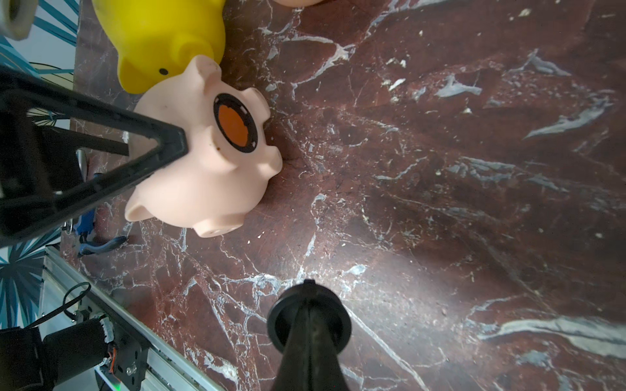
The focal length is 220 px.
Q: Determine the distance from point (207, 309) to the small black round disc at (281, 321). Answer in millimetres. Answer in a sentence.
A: The 3D distance between point (207, 309) and the small black round disc at (281, 321) comes to 210 mm.
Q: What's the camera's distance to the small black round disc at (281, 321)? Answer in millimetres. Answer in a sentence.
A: From the viewpoint of this photo, the small black round disc at (281, 321) is 94 mm away.
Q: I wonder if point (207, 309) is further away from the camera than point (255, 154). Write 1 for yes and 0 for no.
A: 1
